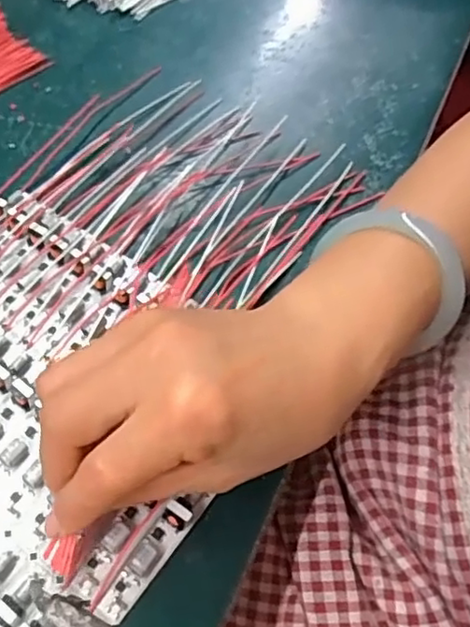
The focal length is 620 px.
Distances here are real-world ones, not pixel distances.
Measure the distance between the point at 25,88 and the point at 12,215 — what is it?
11.8 cm

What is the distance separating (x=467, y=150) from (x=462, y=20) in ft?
0.697

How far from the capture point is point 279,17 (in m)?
0.487

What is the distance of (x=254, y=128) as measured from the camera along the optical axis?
41.2 cm

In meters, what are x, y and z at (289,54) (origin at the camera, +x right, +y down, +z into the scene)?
(0.031, -0.175, 0.461)

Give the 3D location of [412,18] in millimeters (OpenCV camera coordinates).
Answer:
(119, -209, 504)

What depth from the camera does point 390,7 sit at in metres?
0.509

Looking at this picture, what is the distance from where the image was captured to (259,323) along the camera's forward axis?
0.796 ft

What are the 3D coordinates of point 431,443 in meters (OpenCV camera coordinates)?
(0.096, 0.068, 0.338)

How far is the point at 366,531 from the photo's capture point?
0.351 meters

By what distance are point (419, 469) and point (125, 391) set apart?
0.601ft

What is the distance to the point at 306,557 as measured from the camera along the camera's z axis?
1.074 feet

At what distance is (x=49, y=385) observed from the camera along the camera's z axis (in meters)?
0.227

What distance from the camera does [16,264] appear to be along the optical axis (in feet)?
1.035

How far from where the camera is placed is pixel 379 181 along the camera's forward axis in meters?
0.406

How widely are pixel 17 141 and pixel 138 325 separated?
21.6 centimetres
